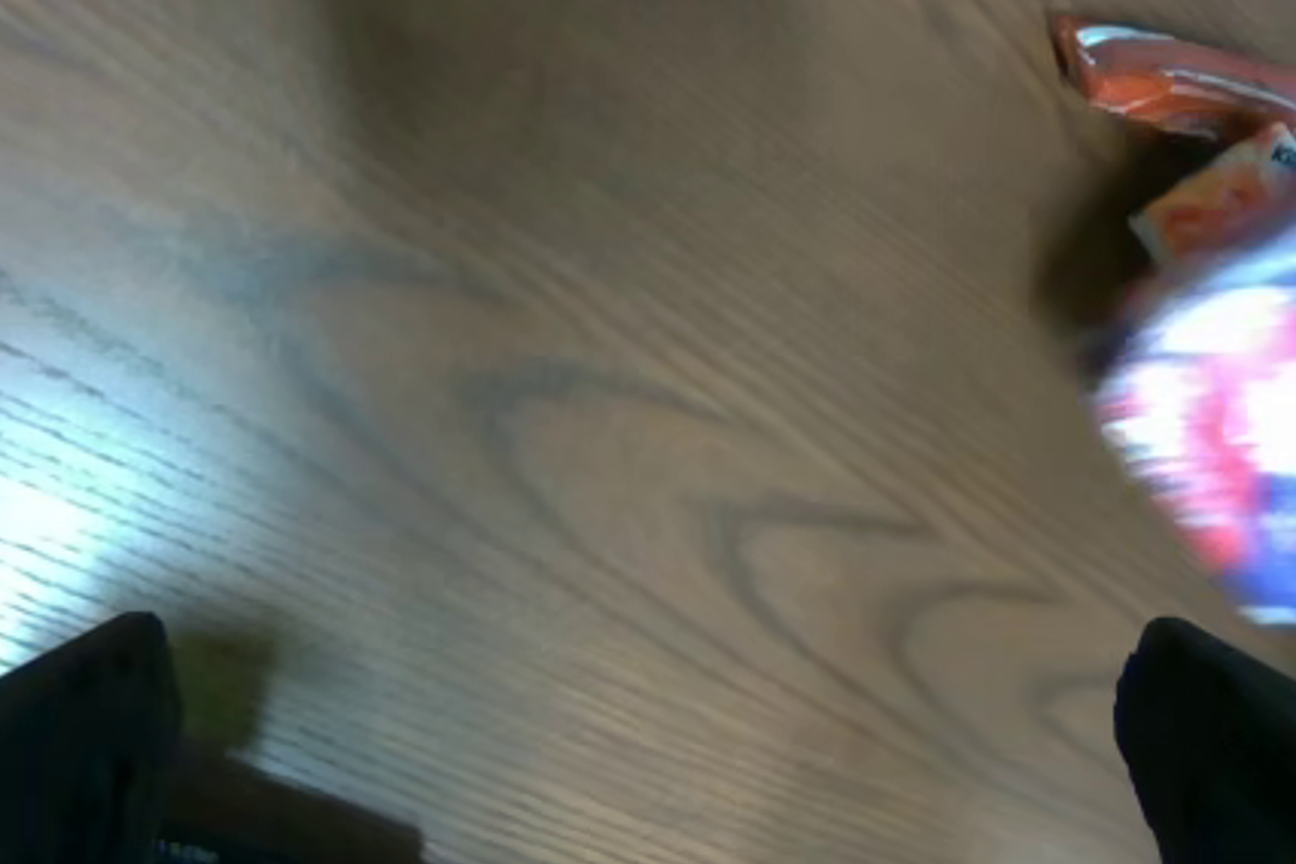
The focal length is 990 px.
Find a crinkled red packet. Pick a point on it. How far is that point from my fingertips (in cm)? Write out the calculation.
Where the fingertips would meet: at (635, 671), depth ≈ 9.5 cm
Crinkled red packet: at (1163, 80), depth ≈ 41.1 cm
Forward = object depth - fingertip depth = 41.1 - 9.5 = 31.6 cm
Right of the fingertips ≈ 21.8 cm
Down from the fingertips ≈ -13.5 cm
Total distance = √(forward² + right² + down²) = √(31.6² + 21.8² + (-13.5)²) = 40.7 cm
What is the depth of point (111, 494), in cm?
31.2
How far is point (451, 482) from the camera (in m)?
0.352
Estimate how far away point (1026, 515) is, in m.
0.449
